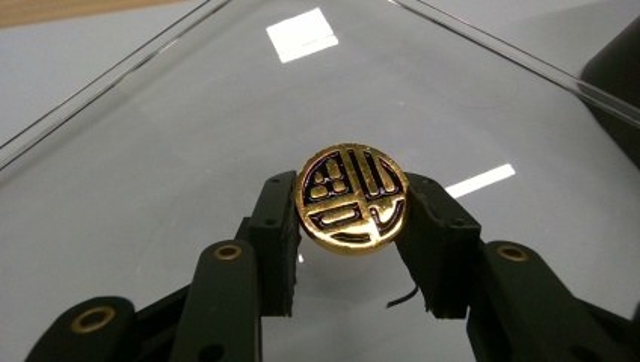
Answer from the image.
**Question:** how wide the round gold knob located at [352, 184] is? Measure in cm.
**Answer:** 2.8

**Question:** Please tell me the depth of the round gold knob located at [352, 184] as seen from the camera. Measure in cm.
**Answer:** 8.3

